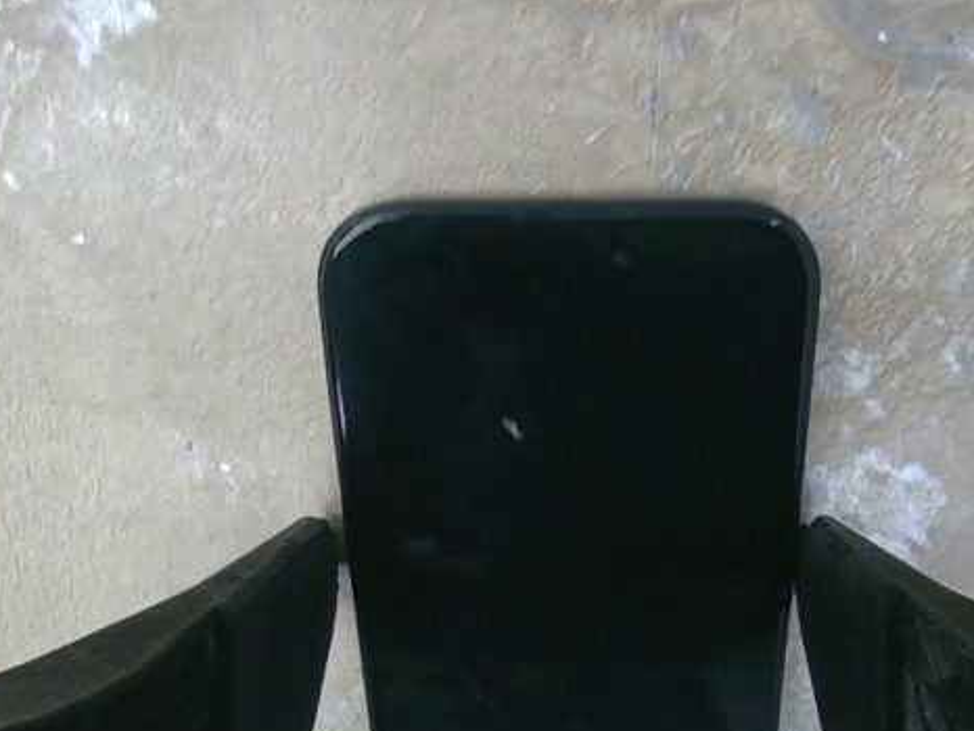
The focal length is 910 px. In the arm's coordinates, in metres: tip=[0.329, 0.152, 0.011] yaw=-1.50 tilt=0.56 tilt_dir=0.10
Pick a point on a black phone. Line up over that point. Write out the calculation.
Black phone: at (569, 339)
Going straight down, the gripper lands at: (567, 535)
Offset right in the image ≈ 0.000 m
Offset up in the image ≈ 0.034 m
Image right, in the arm's axes = (cos(yaw), sin(yaw)) = (cos(-1.50), sin(-1.50)) = (0.071, -0.997)
Image up, in the arm's axes = (-sin(yaw), cos(yaw)) = (0.997, 0.071)
Move = offset right × image right + offset up × image up = 0.000 × (0.071, -0.997) + 0.034 × (0.997, 0.071) = (0.034, 0.002) m
Target = tip + move = (0.329, 0.152) + (0.034, 0.002) = (0.363, 0.154) m
Distance to move = √(0.034² + 0.002²) = 0.034 m
Lined up to begin with (within 0.02 m)? 0.034 ≥ 0.02, so no
